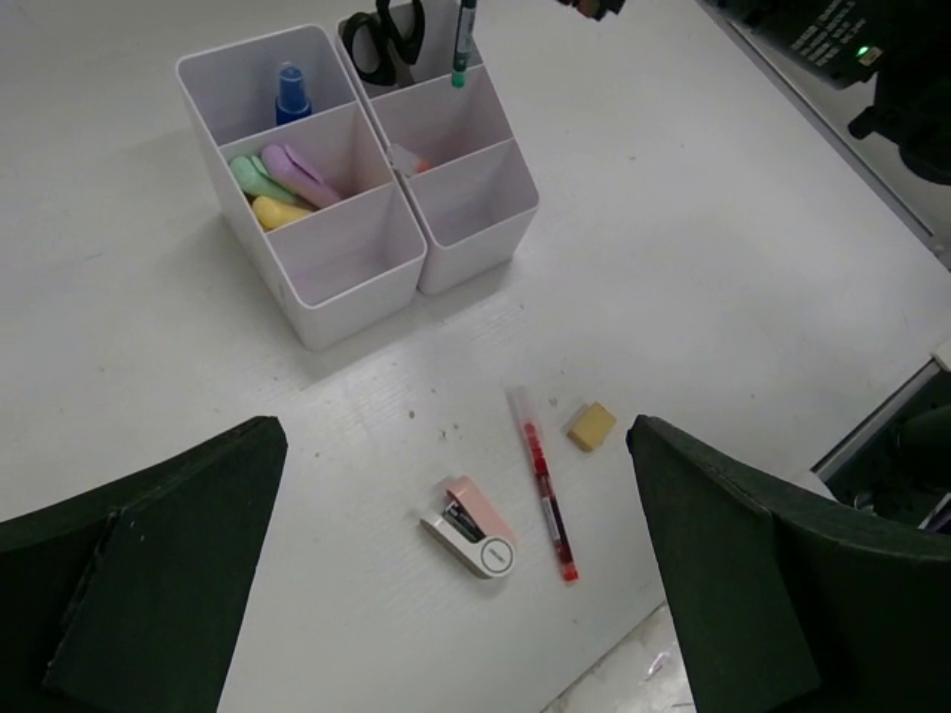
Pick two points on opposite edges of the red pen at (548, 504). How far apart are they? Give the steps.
True size ≈ 14.2 cm
Opposite edges: (516, 388), (569, 581)
Size in the image = √((569 − 516)² + (581 − 388)²) = 200 px
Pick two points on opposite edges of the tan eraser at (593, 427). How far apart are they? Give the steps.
True size ≈ 3.4 cm
Opposite edges: (576, 444), (608, 413)
Size in the image = √((608 − 576)² + (444 − 413)²) = 45 px
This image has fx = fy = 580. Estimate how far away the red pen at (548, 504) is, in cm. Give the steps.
Distance from the camera = focal length × true size ÷ size in the image = 580 × 14.2 ÷ 200 = 41.2 cm
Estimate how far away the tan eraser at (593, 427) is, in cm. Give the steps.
Distance from the camera = focal length × true size ÷ size in the image = 580 × 3.4 ÷ 45 = 43.8 cm
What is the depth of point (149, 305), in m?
0.404
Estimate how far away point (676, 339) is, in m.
0.492
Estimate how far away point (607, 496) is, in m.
0.425
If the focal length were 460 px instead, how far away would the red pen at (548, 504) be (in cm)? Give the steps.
Distance from the camera = focal length × true size ÷ size in the image = 460 × 14.2 ÷ 200 = 32.7 cm
